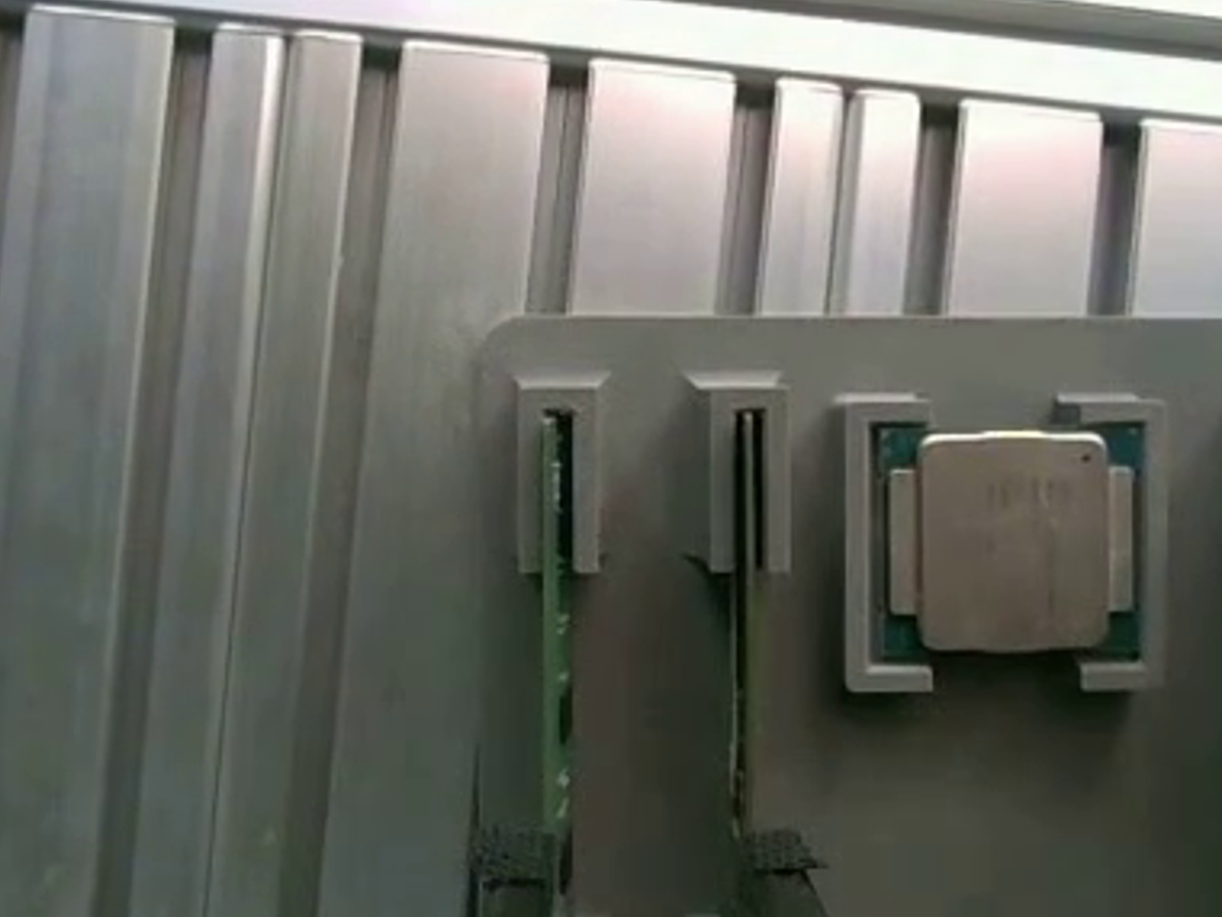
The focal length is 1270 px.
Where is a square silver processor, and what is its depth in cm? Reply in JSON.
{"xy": [1011, 522], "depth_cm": 24.9}
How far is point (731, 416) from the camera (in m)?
0.24
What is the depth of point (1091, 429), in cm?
25.5
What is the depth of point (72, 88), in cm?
26.2
